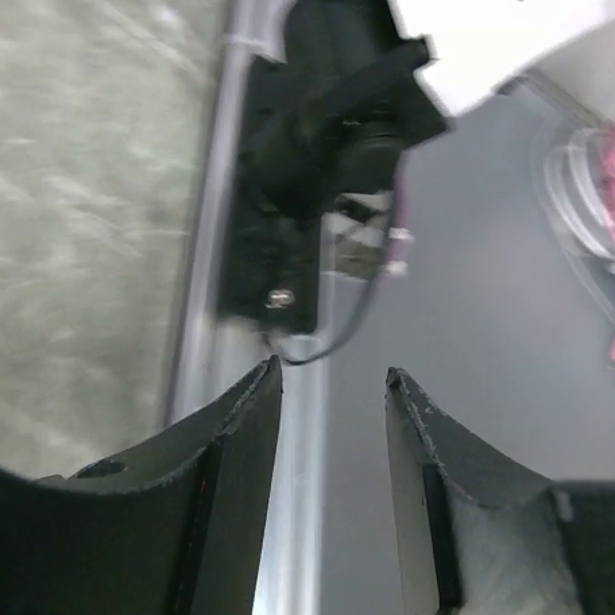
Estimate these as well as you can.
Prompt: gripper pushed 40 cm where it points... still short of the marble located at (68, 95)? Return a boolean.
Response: False

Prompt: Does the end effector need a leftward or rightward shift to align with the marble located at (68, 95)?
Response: Left for the marble located at (68, 95).

